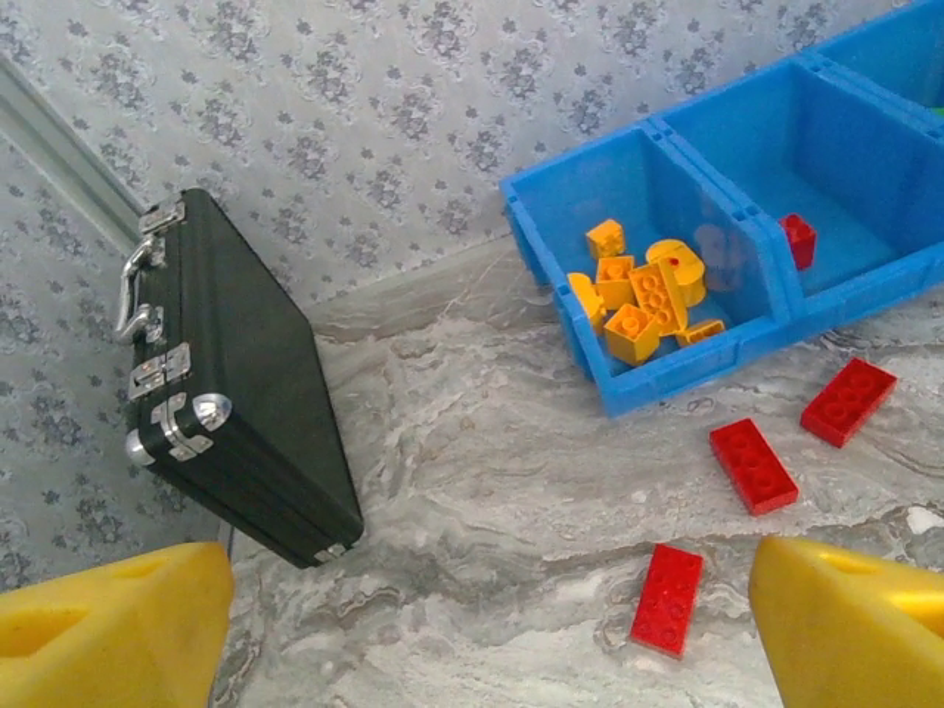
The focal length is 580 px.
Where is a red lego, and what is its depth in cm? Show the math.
Position in the image: (834, 416)
Edge pixels: (817, 435), (876, 368)
Apparent span = sqrt((876 - 817)^2 + (435 - 368)^2) = 89 px
True span: about 6.6 cm
Distance = focal length * true span / apparent span = 580 * 6.6 / 89 = 43.0 cm
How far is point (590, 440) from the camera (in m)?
0.48
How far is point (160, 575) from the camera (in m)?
0.08
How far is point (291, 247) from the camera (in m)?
0.67
